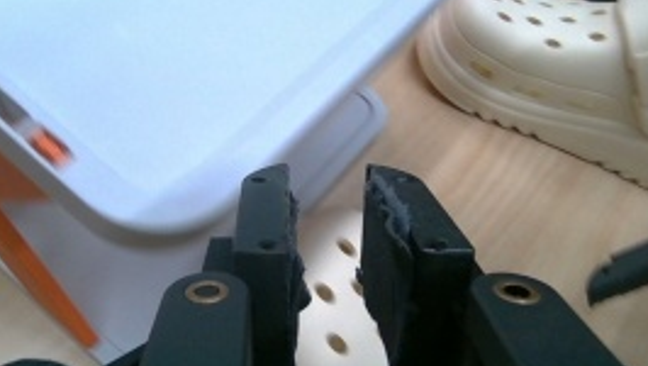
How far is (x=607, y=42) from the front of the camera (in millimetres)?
362

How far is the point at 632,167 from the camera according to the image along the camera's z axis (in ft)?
1.356

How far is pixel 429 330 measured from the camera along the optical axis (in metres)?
0.080

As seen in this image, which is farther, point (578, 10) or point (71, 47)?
point (578, 10)

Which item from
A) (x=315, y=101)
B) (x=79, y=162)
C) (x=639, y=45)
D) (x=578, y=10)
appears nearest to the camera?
(x=79, y=162)

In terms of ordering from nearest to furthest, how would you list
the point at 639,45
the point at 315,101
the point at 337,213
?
the point at 315,101 → the point at 337,213 → the point at 639,45

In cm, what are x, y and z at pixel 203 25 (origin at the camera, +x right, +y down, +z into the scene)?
(-3.2, -4.1, 13.8)

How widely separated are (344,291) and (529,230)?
0.175 m

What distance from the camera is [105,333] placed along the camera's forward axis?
9.40 inches

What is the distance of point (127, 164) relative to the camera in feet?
0.360

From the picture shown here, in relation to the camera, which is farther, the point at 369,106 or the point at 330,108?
the point at 369,106

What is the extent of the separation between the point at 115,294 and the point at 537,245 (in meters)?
0.268

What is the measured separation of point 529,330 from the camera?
0.063m

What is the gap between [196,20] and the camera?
0.455 ft

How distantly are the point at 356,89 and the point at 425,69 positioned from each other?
0.878 ft

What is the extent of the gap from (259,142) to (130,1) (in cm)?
5.3

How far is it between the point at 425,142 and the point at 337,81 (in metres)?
0.245

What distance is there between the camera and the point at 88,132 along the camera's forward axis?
0.363 ft

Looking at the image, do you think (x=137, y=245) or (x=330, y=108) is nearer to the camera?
(x=137, y=245)

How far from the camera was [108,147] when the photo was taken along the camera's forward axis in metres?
0.110

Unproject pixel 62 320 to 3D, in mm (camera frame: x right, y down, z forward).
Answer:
(-117, 62, 225)

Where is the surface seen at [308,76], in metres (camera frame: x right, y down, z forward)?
(-0.004, -0.028, 0.140)

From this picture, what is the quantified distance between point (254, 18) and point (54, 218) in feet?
0.581
